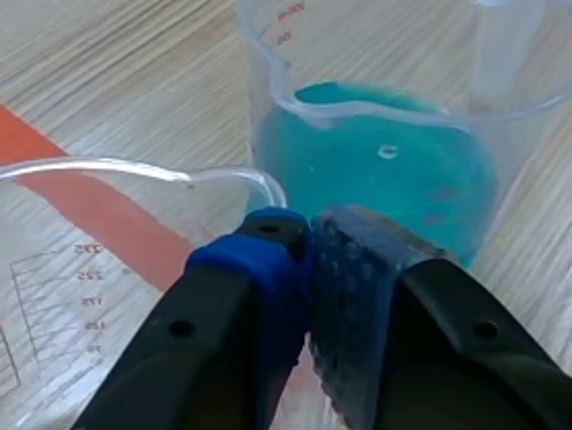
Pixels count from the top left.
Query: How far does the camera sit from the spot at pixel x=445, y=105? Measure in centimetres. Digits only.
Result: 27.8
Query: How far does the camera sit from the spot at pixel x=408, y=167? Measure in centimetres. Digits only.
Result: 20.6
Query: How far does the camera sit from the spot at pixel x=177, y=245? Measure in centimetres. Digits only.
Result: 18.5
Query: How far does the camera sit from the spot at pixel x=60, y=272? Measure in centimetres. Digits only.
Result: 19.0
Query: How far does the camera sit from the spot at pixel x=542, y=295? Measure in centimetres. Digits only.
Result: 27.8
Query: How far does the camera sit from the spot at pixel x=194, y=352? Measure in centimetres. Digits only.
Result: 9.0
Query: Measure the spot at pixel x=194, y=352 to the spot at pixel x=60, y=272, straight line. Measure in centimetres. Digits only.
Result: 10.8
